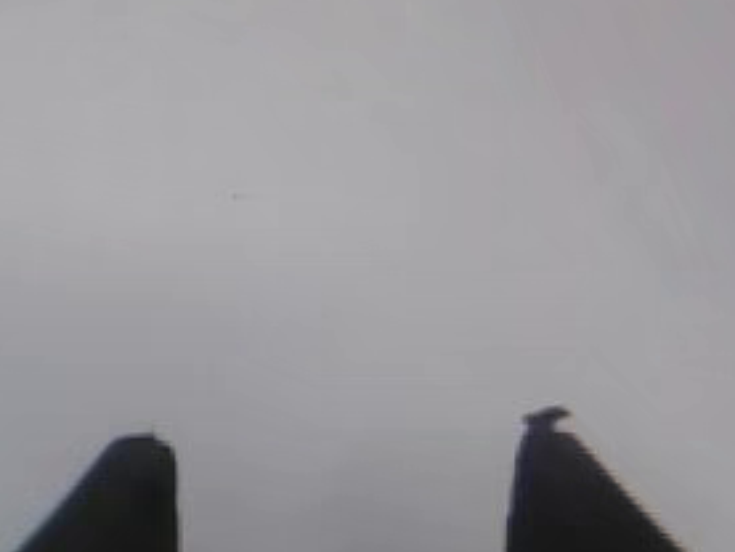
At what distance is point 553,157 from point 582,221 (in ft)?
0.06

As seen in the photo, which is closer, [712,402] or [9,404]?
[9,404]

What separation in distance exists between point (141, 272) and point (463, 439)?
0.290 feet

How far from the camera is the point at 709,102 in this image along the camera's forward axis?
1.100 feet

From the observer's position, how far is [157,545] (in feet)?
0.35

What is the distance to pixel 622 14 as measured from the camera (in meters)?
0.33

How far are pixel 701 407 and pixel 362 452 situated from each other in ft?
0.28

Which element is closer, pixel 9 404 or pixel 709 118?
pixel 9 404

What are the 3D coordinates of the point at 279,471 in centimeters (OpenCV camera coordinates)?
(-2.1, 4.7, 31.7)

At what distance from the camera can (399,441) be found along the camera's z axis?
0.32m

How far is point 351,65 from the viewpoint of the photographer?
32.0 centimetres

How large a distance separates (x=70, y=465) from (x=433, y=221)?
105mm

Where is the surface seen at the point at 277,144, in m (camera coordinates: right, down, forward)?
(-0.022, -0.032, 0.317)

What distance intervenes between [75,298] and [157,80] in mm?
56

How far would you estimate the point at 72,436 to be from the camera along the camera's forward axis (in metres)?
0.31

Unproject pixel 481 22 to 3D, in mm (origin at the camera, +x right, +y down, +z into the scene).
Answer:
(29, -64, 325)

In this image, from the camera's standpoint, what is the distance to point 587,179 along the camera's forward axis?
1.083ft

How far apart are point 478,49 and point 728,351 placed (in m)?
0.10

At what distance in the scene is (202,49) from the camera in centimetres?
31.4

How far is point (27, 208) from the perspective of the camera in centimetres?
30.7
